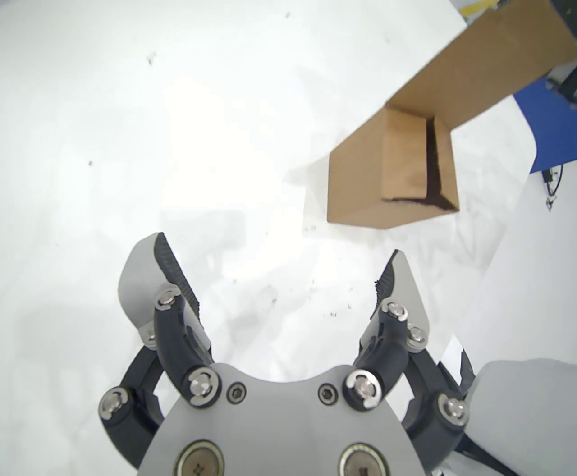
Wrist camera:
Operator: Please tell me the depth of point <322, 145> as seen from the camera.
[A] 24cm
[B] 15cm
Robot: [A] 24cm
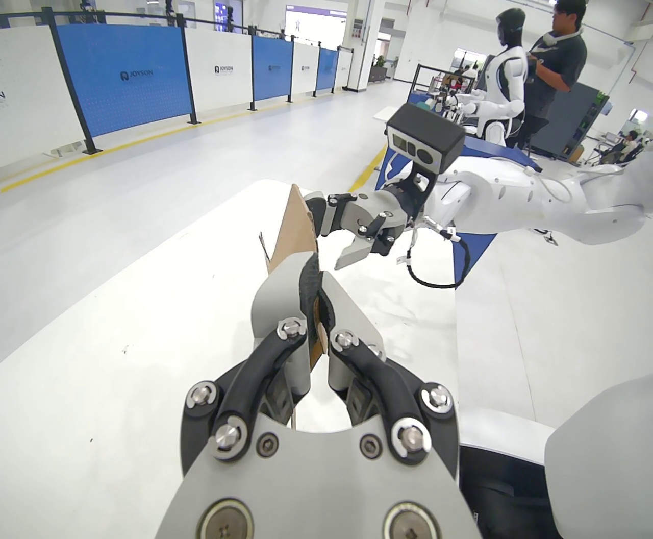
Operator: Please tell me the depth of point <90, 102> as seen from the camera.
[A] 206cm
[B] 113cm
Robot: [A] 206cm
